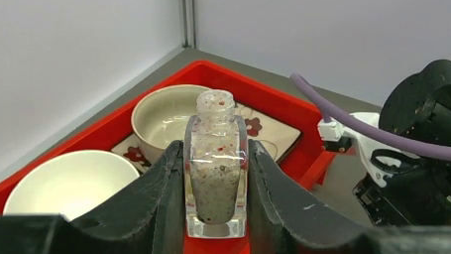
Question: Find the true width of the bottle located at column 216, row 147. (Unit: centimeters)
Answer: Best guess: 1.9 cm.

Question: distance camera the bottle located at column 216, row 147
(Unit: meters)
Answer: 0.121 m from the camera.

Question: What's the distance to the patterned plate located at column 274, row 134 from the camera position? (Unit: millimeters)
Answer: Depth: 592 mm.

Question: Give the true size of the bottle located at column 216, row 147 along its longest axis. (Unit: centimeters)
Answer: I'd guess 4.9 cm.

